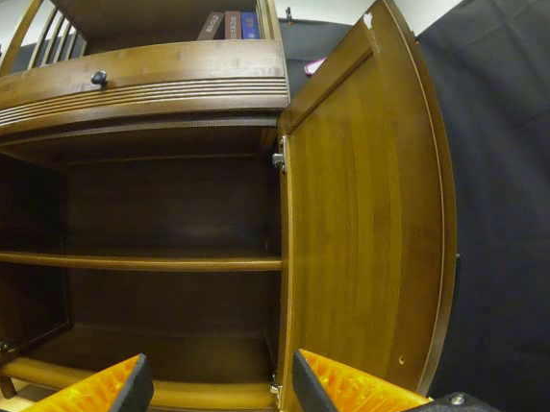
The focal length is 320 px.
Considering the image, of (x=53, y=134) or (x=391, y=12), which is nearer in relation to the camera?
(x=391, y=12)

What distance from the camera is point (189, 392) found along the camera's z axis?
43.7 cm

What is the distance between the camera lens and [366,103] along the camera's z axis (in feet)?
0.657

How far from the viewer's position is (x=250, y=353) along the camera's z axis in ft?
2.093

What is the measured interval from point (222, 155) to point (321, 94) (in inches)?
18.76

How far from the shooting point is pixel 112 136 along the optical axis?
0.454 m

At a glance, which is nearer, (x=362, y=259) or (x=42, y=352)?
(x=362, y=259)

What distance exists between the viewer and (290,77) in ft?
3.422

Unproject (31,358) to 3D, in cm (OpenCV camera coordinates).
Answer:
(-50.4, 38.2, 42.4)

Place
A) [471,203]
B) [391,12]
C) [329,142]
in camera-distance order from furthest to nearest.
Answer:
1. [471,203]
2. [329,142]
3. [391,12]

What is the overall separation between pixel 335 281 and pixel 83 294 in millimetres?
791

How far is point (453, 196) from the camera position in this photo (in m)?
0.136

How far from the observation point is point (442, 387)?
81.9cm

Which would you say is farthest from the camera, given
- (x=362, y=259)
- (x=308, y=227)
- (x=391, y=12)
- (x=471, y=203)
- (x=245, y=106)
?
(x=471, y=203)

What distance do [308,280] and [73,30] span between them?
1152 millimetres

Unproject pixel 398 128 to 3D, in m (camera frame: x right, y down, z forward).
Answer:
(0.075, -0.051, 0.167)

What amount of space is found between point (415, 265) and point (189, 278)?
2.327 ft

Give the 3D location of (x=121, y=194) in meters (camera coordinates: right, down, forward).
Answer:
(-0.405, -0.037, 0.743)

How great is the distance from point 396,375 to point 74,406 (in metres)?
0.171

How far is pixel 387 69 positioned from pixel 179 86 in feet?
1.169

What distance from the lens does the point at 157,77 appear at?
42.5cm

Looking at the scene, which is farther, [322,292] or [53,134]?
[53,134]

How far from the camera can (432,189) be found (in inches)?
5.61
